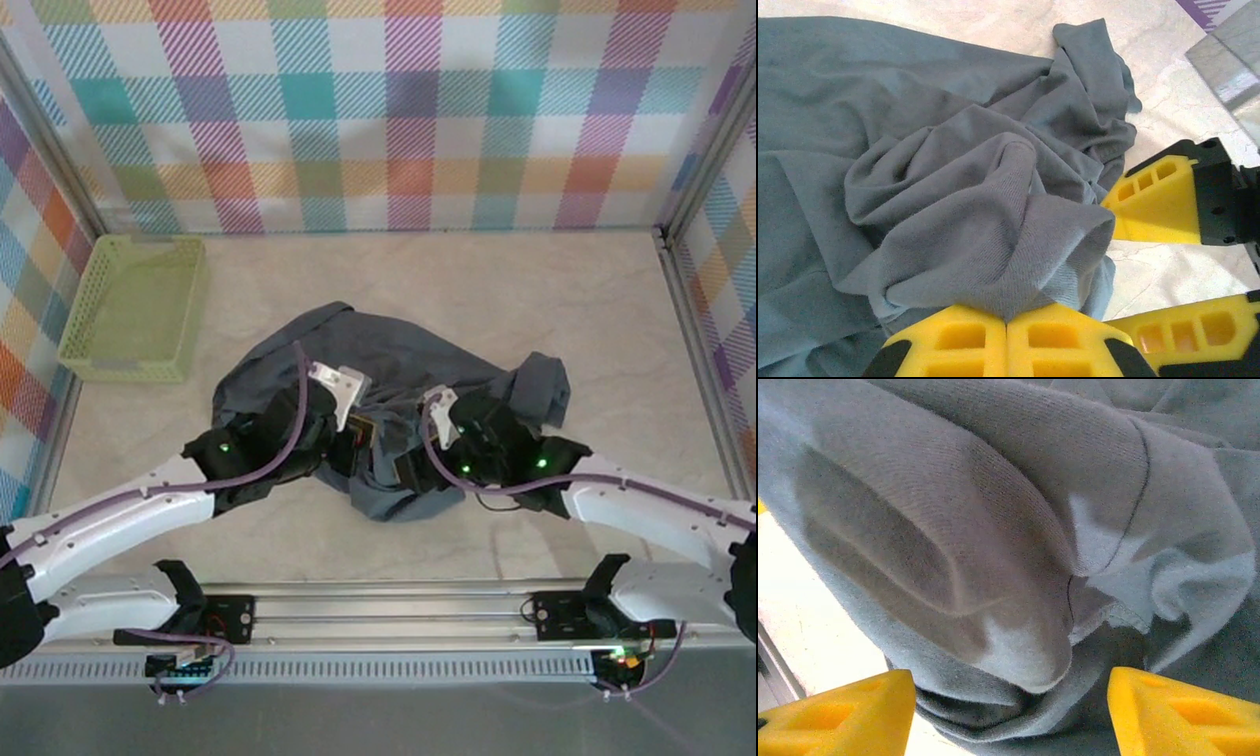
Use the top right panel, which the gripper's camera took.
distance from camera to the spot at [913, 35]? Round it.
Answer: Approximately 34 cm.
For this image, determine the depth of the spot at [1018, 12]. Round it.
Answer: Approximately 40 cm.
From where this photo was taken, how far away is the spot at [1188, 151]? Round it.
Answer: Approximately 15 cm.
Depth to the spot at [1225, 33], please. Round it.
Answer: Approximately 10 cm.
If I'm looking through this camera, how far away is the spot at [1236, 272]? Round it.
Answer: Approximately 33 cm.
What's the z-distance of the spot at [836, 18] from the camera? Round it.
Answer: Approximately 32 cm.
